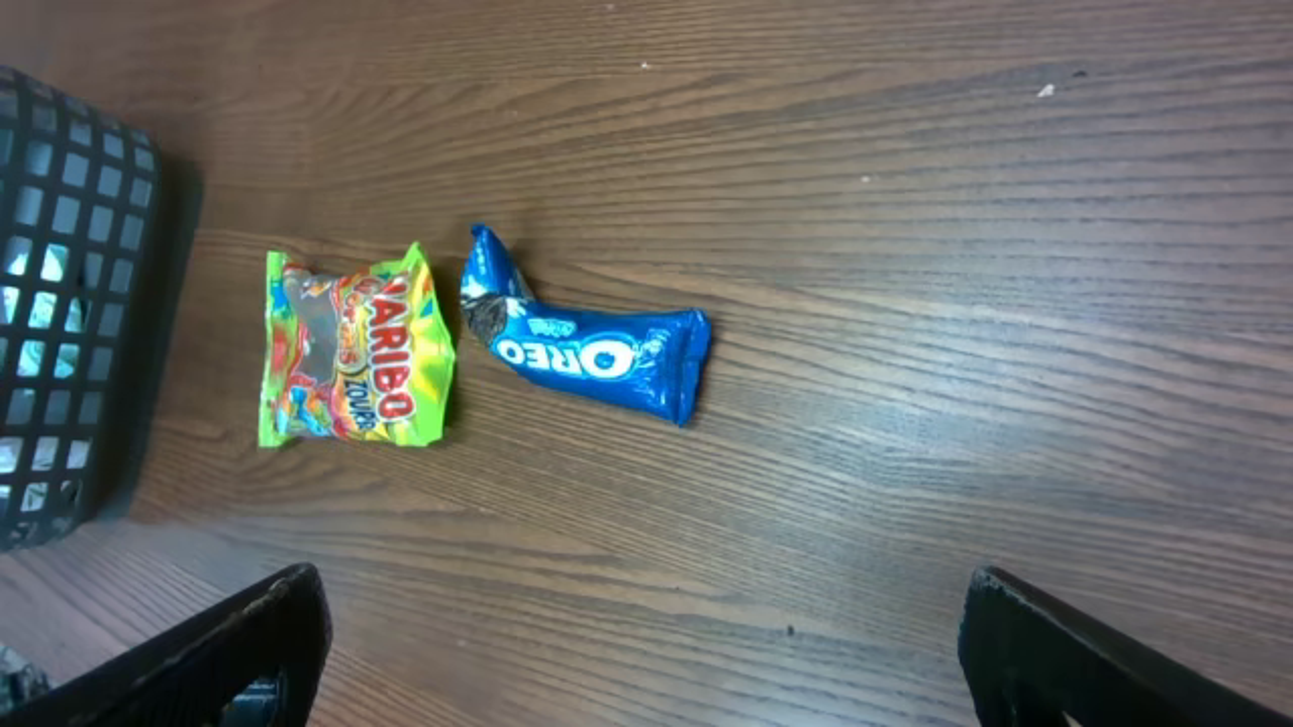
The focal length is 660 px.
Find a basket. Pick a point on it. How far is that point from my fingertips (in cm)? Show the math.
Where the fingertips would meet: pixel (639, 601), depth ≈ 9.5 cm
Basket: pixel (91, 243), depth ≈ 49.9 cm
Forward = object depth - fingertip depth = 49.9 - 9.5 = 40.4 cm
Right of the fingertips ≈ -42.2 cm
Down from the fingertips ≈ -12.5 cm
Distance = √(forward² + right² + down²) = √(40.4² + (-42.2)² + (-12.5)²) = 59.7 cm
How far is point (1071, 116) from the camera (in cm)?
29.9
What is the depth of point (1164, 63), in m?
0.286
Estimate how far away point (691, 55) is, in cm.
38.7
